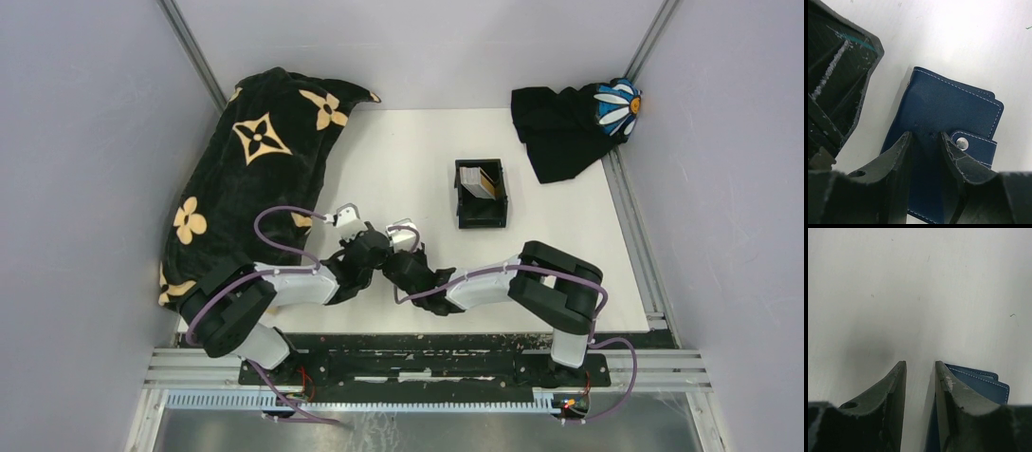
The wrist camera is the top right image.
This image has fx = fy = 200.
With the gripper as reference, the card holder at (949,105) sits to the right.
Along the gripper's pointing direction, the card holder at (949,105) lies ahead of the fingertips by 2.2 cm.
